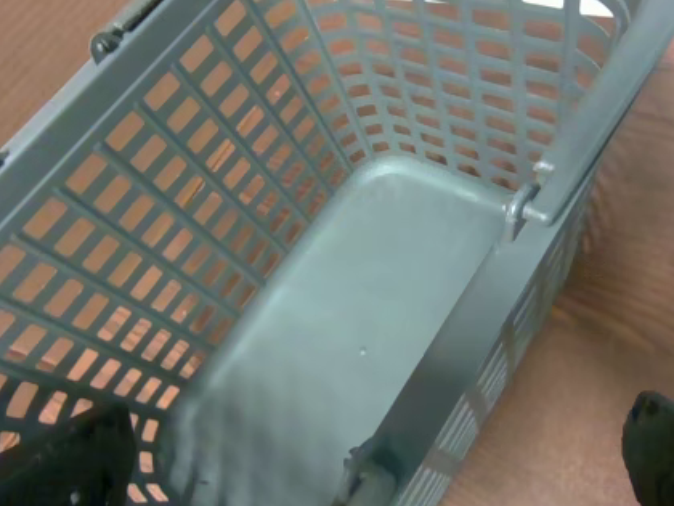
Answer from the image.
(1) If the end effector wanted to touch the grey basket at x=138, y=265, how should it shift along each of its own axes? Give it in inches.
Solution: 6.8 left, 4.5 down, 10.2 forward
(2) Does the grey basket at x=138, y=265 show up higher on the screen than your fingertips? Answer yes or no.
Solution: Yes.
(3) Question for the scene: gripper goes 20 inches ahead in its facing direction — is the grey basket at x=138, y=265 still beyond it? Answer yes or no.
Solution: No.
